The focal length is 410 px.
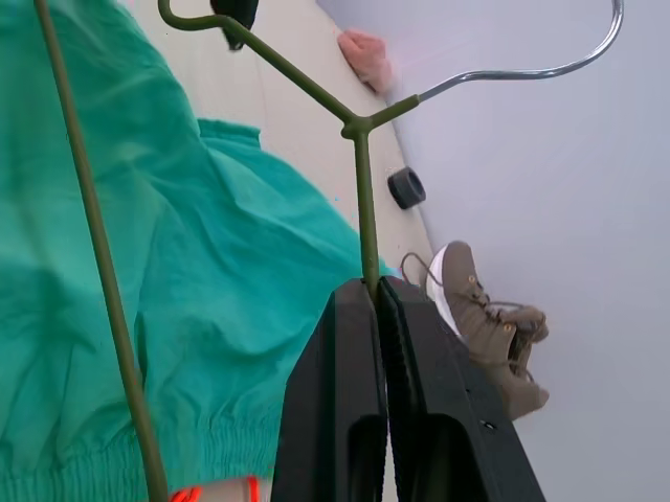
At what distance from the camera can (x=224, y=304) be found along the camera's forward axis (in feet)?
0.801

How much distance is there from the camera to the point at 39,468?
5.94 inches

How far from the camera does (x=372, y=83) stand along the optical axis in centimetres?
78.9

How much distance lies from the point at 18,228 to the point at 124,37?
171 mm

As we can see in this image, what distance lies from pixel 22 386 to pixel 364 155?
0.492ft

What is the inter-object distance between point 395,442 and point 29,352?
15.2 cm

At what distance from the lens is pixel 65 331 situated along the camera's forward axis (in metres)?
0.165

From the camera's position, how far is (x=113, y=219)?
210mm

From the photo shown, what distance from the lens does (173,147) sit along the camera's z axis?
0.269m

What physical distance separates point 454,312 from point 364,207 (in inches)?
19.43

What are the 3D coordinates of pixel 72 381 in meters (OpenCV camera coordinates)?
(-0.101, 0.051, 0.162)

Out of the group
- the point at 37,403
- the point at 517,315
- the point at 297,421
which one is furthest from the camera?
the point at 517,315

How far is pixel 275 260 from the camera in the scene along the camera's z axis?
0.969 ft

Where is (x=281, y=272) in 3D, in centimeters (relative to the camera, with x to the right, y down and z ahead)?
(-3.5, 1.4, 29.6)

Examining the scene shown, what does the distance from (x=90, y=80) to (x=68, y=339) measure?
0.558 ft

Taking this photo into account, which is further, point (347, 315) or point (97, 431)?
point (97, 431)

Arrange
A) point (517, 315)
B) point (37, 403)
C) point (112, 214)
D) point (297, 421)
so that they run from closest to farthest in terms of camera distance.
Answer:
point (297, 421) < point (37, 403) < point (112, 214) < point (517, 315)

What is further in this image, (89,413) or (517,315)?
(517,315)

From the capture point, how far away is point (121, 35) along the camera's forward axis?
0.914ft

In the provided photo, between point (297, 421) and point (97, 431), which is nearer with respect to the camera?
point (297, 421)

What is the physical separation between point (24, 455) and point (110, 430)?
0.029 meters

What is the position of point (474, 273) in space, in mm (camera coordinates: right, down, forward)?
(209, 31, 598)

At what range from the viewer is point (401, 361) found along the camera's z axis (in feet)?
0.230
